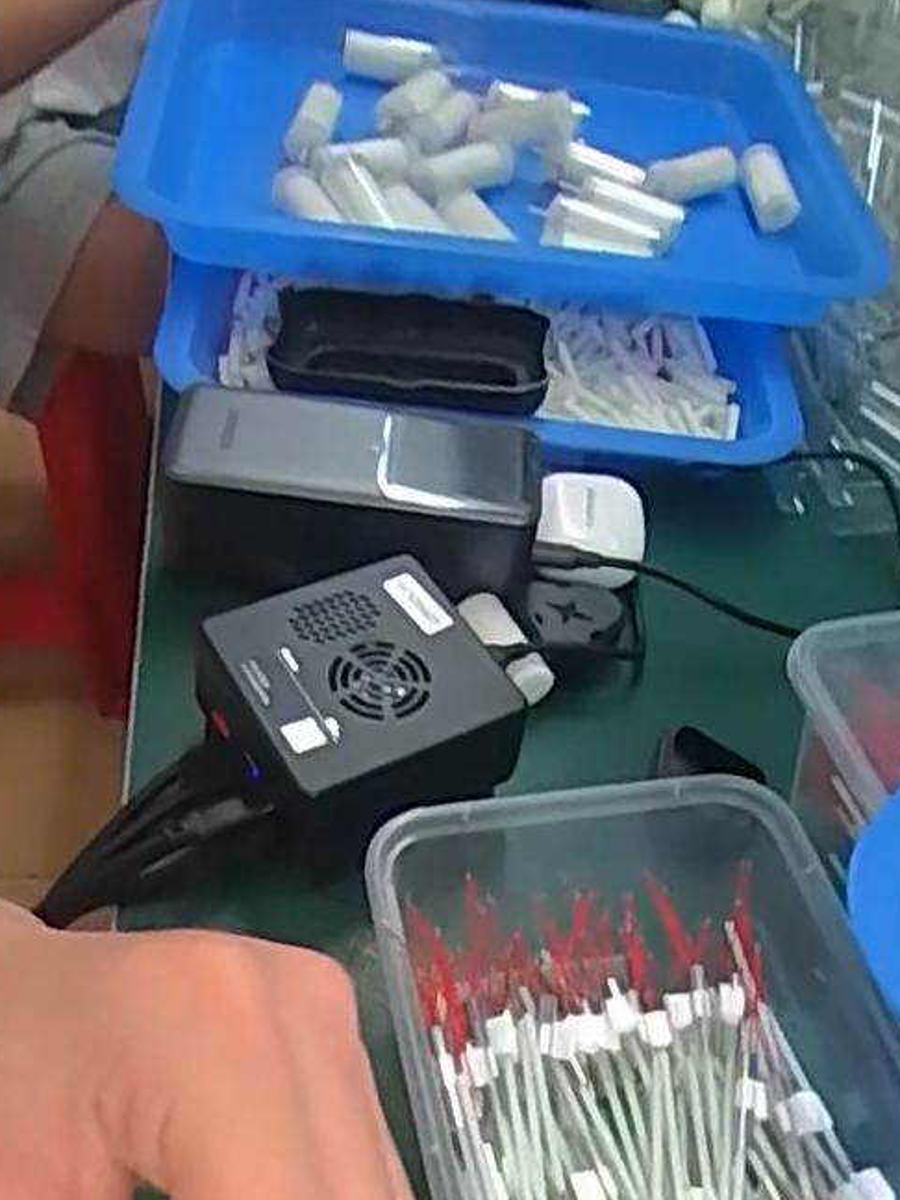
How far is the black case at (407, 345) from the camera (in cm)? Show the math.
Endpoints: (272, 340), (547, 371)
True span ≈ 11.1 cm
Span in the image = √((547 - 272)² + (371 - 340)²) = 277 px
Focal length ≈ 1190 px
Depth = focal length · true span / span in the image = 1190 · 11.1 / 277 = 47.7 cm
